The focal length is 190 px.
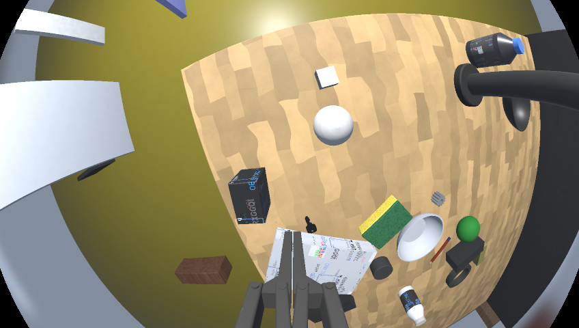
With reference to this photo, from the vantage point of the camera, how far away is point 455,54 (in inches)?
9.25

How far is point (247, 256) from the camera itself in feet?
4.47

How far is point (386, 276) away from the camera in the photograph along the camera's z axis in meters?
0.33

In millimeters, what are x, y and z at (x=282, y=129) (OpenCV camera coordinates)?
(-11, -53, 292)

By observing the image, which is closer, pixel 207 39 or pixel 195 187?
pixel 207 39

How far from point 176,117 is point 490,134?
59.04 inches

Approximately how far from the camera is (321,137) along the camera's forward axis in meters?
0.25

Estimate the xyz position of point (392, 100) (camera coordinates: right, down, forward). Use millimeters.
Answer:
(169, -105, 272)

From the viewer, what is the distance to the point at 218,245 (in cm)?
134.6

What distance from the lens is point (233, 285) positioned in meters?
1.48

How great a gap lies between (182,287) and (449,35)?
2560mm

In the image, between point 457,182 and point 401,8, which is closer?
point 457,182

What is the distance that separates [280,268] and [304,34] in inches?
11.98

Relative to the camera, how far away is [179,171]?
1192 mm

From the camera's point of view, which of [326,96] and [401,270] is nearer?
[326,96]

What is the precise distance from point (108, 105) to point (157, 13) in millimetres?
785

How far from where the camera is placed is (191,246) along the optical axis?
4.493 feet

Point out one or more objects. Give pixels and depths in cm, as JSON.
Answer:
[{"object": "bowl", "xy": [419, 236], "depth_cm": 33.6}, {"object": "ball", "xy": [333, 125], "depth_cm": 23.3}, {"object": "key", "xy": [310, 226], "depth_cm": 33.3}, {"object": "box", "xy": [250, 196], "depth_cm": 25.0}, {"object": "cube", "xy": [326, 77], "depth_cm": 24.5}, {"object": "book", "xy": [327, 260], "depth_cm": 31.7}]
